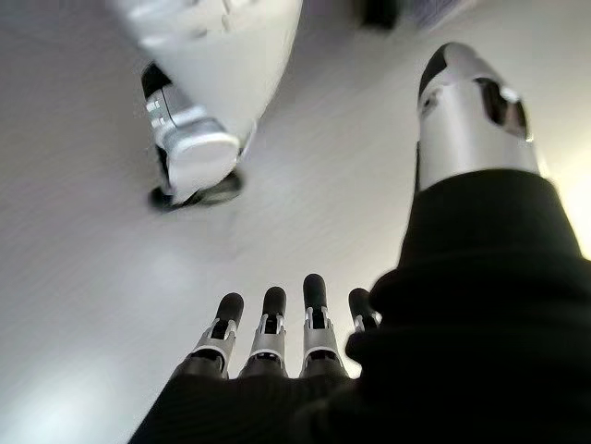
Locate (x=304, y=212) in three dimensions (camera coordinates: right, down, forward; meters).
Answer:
(0.027, -0.031, 0.661)

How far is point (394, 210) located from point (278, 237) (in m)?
0.289

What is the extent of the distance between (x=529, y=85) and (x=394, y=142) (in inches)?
15.03

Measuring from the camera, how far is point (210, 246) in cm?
64.3

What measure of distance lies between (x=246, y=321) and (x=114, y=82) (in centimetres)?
58.2

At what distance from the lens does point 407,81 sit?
64.9 centimetres

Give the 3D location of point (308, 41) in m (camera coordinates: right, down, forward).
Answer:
(0.035, -0.395, 0.613)

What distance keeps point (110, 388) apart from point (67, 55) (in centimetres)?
72.0

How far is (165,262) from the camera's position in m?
0.636

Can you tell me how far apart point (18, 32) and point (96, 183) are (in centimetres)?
32.3

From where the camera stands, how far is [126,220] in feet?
2.032

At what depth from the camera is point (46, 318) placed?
0.615 m

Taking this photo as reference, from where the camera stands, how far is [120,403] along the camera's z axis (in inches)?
26.23

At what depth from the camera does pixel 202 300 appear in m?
0.654

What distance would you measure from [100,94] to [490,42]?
88.5cm

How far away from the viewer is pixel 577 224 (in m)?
0.774

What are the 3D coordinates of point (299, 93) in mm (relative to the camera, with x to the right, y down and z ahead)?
(16, -288, 625)

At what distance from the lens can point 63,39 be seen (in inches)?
22.26
